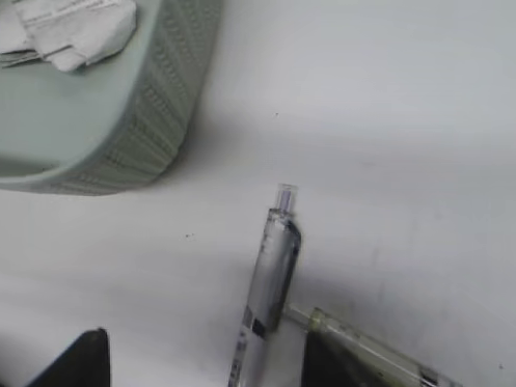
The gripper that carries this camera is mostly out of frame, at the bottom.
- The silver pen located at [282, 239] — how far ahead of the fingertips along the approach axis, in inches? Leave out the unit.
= 3.7
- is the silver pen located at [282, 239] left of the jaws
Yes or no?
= no
